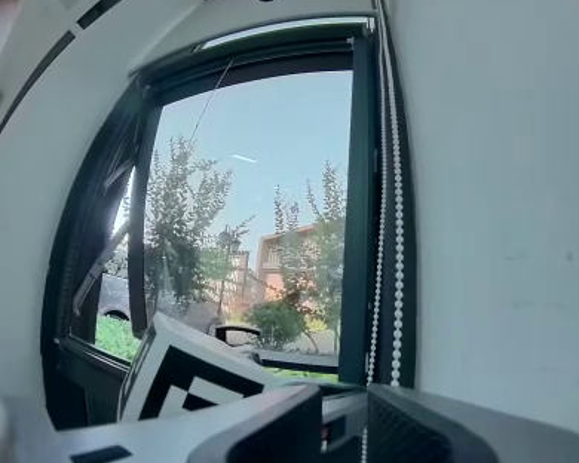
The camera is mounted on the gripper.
Assess if pixel x=432, y=229 is at a larger distance from the camera than pixel x=343, y=152.
No.
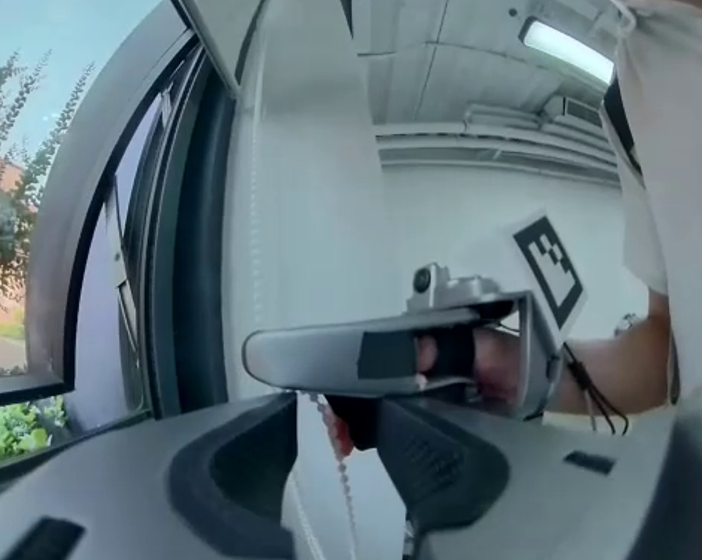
Assess if pixel x=507, y=365 is at a larger distance from the camera than pixel x=170, y=344.
No.
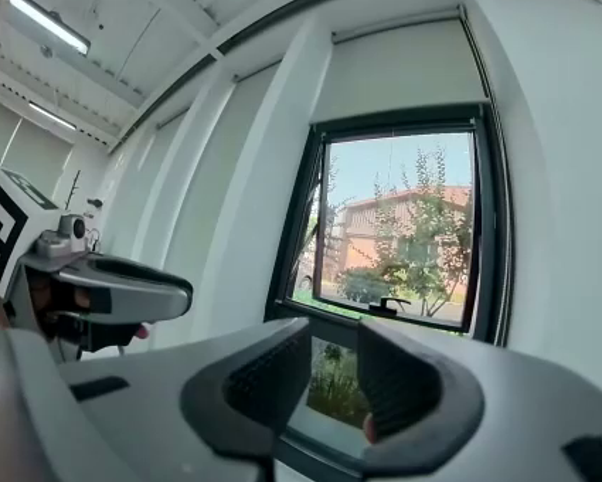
Assess if pixel x=407, y=279 is at a larger distance from the camera than pixel x=350, y=172.
No.
